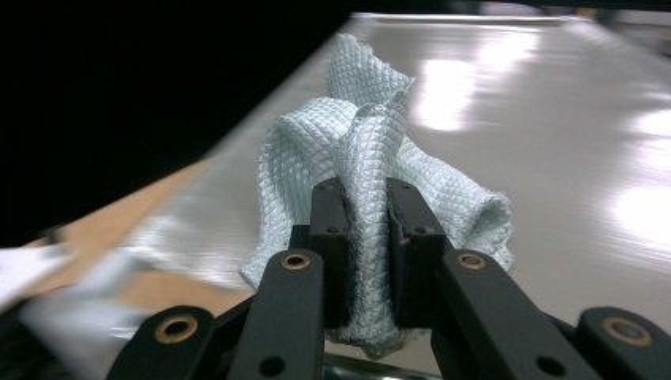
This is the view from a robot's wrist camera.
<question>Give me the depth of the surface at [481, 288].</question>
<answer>6.3 centimetres</answer>
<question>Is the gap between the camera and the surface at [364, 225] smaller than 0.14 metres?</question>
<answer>yes</answer>
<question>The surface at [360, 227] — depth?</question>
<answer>8.5 centimetres</answer>
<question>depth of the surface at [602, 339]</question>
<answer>5.4 centimetres</answer>
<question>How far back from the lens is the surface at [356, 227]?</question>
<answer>8.6 centimetres</answer>
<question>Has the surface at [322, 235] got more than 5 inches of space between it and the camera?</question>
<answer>no</answer>
